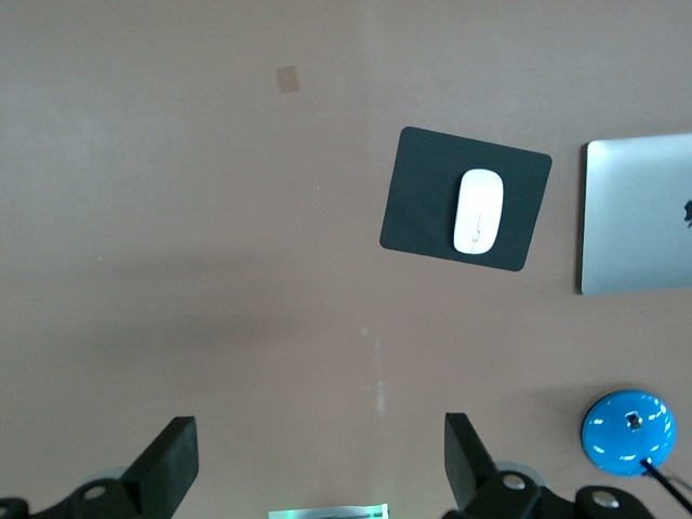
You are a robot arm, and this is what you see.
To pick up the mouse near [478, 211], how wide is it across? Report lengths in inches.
2.4 inches

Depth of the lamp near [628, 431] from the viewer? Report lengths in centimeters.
62.8 centimeters

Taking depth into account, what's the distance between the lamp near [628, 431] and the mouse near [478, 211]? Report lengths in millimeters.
417 millimeters

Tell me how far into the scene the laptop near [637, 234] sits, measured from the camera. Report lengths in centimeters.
57.4 centimeters

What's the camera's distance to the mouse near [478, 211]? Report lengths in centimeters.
55.2 centimeters

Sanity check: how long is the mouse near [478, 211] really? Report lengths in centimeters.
11.4 centimeters

